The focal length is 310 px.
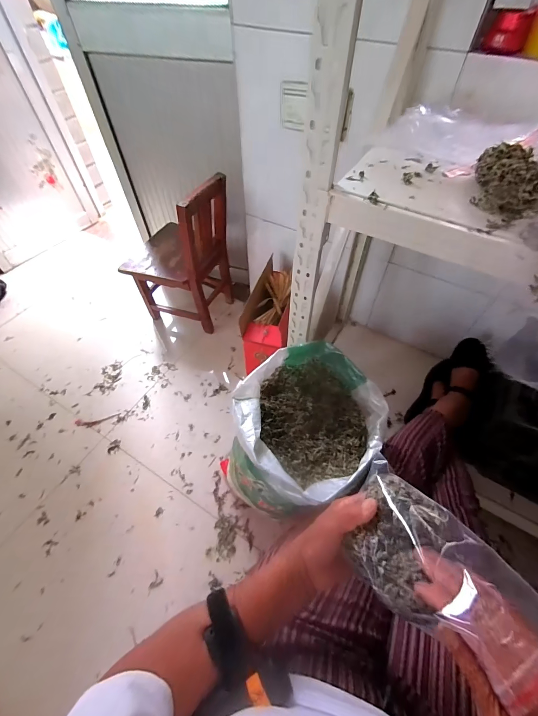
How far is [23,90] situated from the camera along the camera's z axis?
1.38 metres

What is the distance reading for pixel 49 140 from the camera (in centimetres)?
152.6

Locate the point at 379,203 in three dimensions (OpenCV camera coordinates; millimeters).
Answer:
(153, -214, 426)

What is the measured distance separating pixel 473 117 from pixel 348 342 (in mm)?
675

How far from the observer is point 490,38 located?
529 millimetres

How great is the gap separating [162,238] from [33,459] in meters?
0.94

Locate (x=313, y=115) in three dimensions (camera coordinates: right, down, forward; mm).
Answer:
(56, -310, 391)

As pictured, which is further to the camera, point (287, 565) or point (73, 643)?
point (73, 643)

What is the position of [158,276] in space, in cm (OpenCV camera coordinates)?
(-42.3, -31.3, 117.6)

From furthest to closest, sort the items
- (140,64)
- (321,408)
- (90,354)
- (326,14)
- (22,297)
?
(22,297) → (90,354) → (140,64) → (321,408) → (326,14)

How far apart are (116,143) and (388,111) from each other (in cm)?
105.5

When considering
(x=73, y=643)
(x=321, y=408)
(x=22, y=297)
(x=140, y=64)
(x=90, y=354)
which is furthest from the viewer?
(x=22, y=297)

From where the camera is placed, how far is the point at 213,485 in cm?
99.4

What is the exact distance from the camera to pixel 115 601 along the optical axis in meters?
0.83

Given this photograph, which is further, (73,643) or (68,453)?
(68,453)

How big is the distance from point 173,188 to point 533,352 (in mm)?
1419

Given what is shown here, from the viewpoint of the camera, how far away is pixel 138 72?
3.422ft

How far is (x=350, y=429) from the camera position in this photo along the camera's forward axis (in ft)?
2.06

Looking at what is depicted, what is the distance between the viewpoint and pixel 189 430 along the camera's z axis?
1098mm

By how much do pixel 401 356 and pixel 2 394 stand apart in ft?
4.89

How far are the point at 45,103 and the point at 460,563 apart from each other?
86.76 inches

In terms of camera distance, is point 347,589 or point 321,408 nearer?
point 347,589

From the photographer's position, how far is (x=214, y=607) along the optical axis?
12.32 inches
